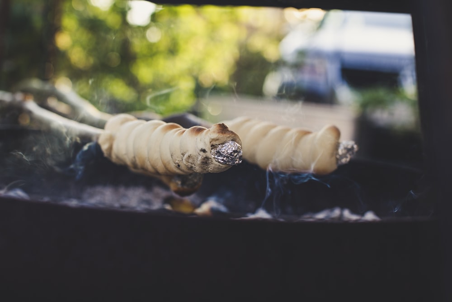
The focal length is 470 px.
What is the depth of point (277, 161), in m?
0.56
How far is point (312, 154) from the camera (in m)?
0.55
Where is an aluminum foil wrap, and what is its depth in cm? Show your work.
Location: (227, 153)
Edge pixels: (210, 151), (241, 154)
Span in the image = √((241 - 210)² + (154 - 151)²) = 31 px
Actual span ≈ 2.8 cm
Depth = focal length · actual span / span in the image = 470 · 2.8 / 31 = 42.5 cm
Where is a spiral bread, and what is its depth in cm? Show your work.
Location: (164, 146)
Edge pixels: (97, 141), (240, 152)
Span in the image = √((240 - 97)² + (152 - 141)²) = 143 px
Actual span ≈ 14.8 cm
Depth = focal length · actual span / span in the image = 470 · 14.8 / 143 = 48.6 cm
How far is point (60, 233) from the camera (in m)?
0.51
